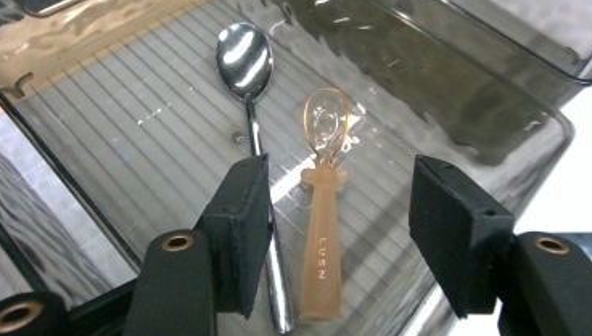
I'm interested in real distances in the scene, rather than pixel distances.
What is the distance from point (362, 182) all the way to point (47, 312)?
0.17 m

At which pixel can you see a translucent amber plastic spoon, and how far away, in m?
(325,209), 0.184 m

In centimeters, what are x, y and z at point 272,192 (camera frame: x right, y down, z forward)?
(-1.3, 1.3, 19.8)

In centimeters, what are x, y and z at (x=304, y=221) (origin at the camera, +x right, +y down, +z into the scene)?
(0.5, 2.9, 19.1)

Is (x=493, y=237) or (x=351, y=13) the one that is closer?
(x=493, y=237)

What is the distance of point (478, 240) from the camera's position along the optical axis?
0.07 metres

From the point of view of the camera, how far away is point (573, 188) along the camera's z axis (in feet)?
0.69

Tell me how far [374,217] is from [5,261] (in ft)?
0.61

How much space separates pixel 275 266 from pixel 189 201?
0.06 metres

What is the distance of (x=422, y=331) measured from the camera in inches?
6.66

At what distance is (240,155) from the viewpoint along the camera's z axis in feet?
0.68

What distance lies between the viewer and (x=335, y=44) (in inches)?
9.10

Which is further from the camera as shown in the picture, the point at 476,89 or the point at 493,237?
the point at 476,89

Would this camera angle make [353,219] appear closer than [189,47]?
Yes

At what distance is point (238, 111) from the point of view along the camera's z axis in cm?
22.2

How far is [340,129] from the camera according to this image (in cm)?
21.9

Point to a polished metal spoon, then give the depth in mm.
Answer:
(251, 105), 219 mm

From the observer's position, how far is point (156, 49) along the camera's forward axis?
0.24m

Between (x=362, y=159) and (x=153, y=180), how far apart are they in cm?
12.1
